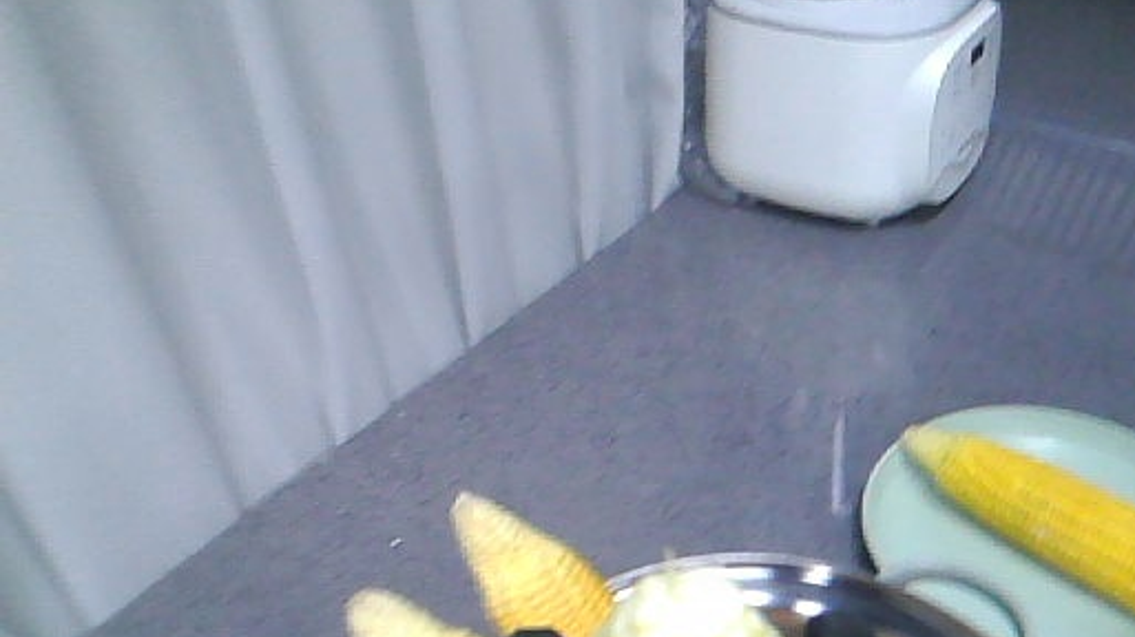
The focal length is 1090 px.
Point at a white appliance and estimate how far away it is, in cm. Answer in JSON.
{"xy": [852, 45], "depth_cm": 77.5}
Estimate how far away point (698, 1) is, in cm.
83.9
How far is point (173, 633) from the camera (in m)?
0.60
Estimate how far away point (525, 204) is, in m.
0.80
